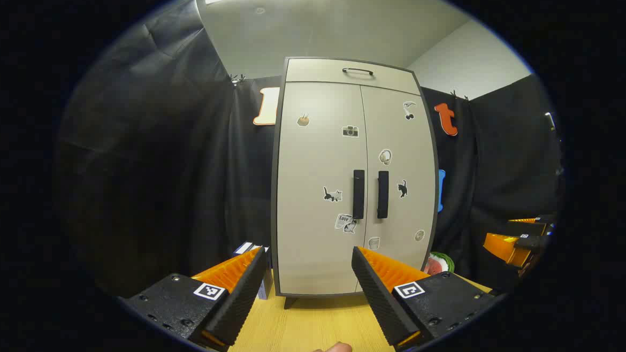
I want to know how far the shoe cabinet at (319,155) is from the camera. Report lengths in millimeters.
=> 459
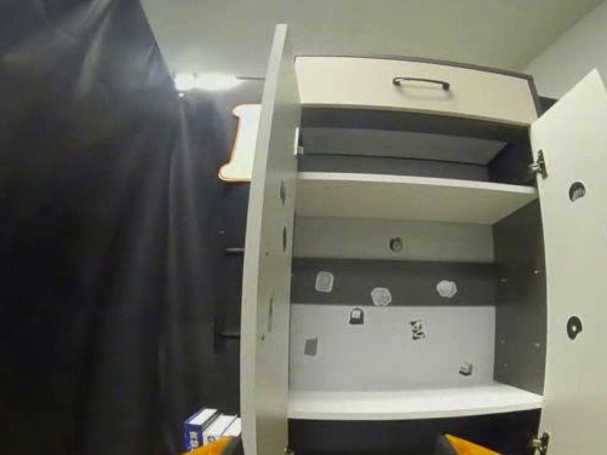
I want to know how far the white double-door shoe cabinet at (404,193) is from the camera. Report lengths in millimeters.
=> 728
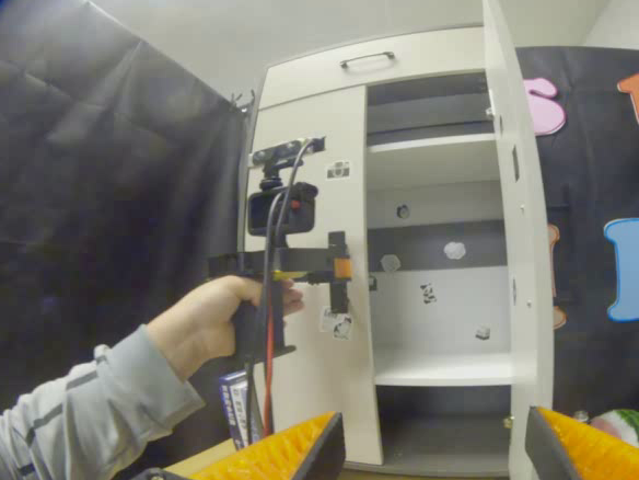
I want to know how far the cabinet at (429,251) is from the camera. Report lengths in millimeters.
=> 811
